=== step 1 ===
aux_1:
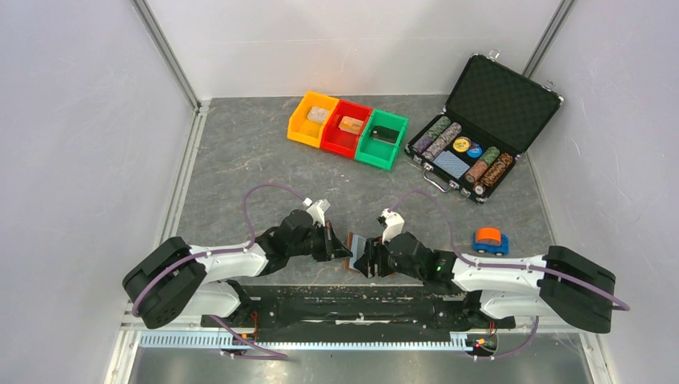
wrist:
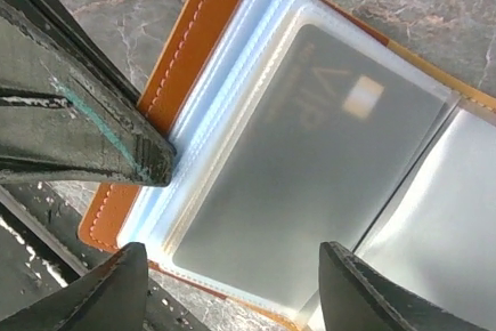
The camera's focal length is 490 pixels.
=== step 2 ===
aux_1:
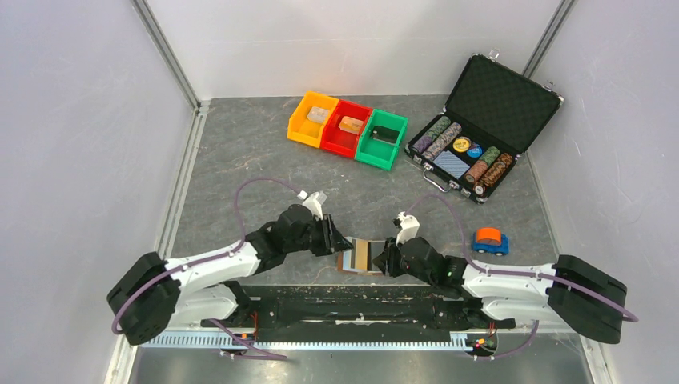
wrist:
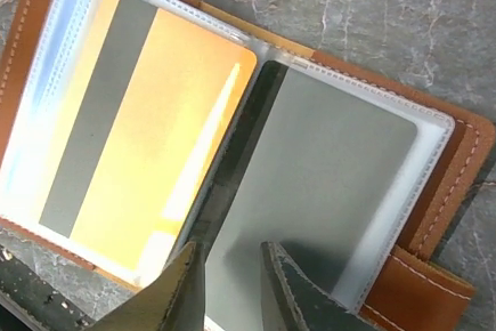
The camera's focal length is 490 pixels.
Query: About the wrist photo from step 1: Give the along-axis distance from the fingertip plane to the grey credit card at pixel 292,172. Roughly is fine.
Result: Estimated 16 millimeters.
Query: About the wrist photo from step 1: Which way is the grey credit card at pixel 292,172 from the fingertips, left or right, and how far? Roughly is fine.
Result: Roughly 17 millimeters right.
